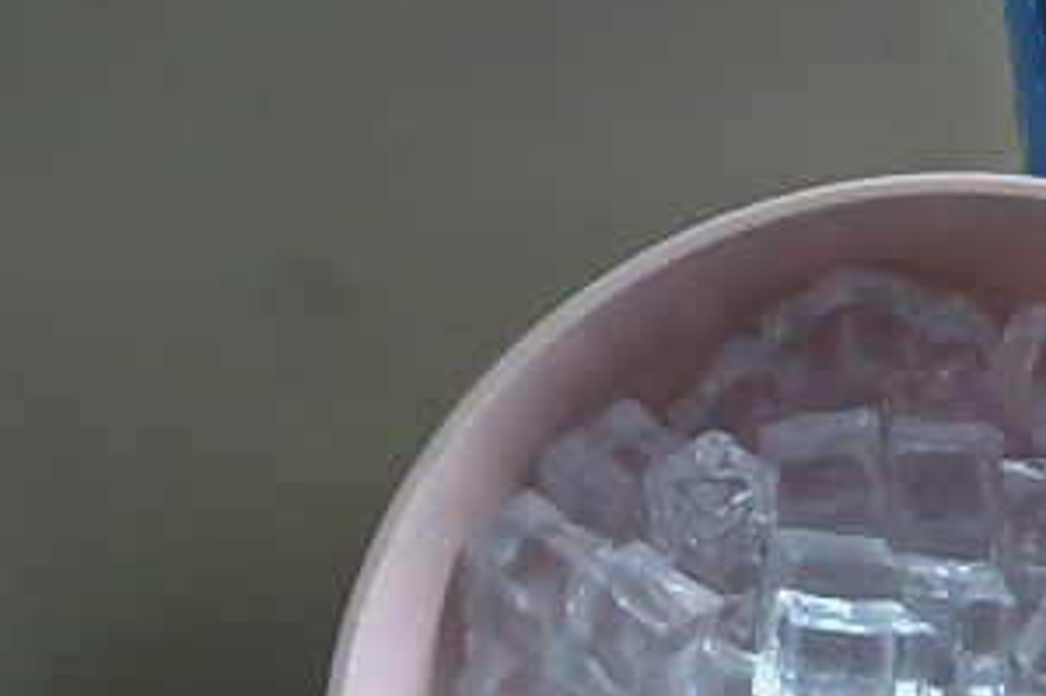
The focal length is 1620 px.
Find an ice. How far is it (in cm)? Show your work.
Location: (585, 470)
Edge pixels: (577, 522), (637, 403)
Span in the image = √((637 − 577)² + (522 − 403)²) = 133 px
Physical span ≈ 2.6 cm
Distance = focal length × physical span ÷ span in the image = 1620 × 2.6 ÷ 133 = 31.7 cm
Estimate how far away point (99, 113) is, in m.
0.357
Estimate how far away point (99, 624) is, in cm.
36.4
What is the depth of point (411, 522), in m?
0.264
